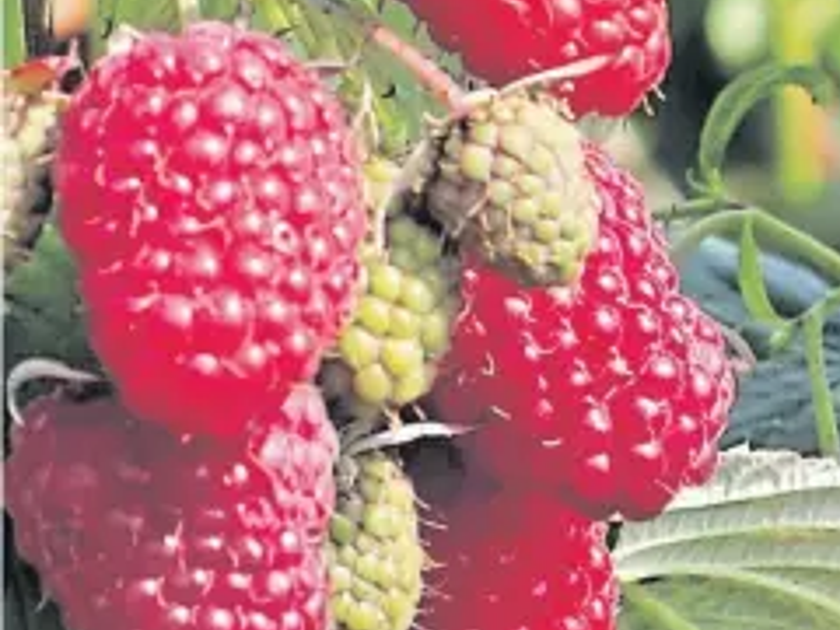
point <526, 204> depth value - 37.4cm
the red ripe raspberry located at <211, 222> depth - 36.3cm
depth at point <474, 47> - 39.2cm
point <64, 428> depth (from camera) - 37.5cm
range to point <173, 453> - 37.3cm
